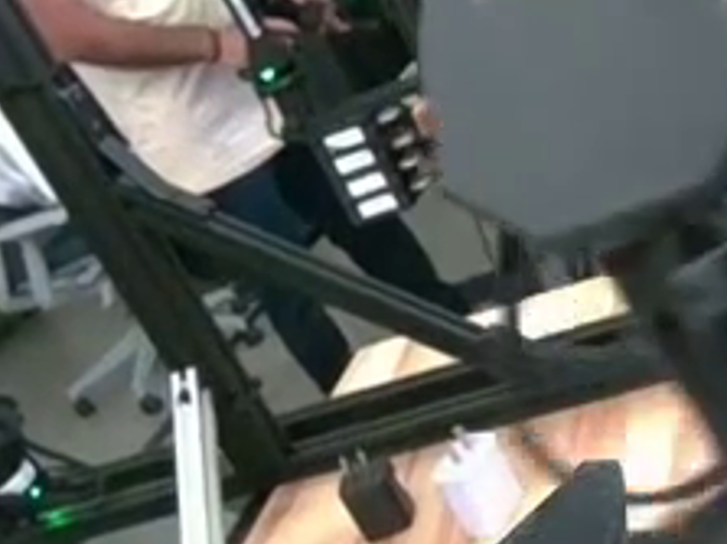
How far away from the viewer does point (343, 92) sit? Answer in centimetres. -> 211.5 cm
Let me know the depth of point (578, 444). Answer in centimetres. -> 64.9 cm
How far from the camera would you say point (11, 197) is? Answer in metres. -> 3.921 m
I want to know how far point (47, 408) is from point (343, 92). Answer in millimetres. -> 2230 mm
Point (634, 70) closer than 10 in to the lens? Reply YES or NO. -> YES
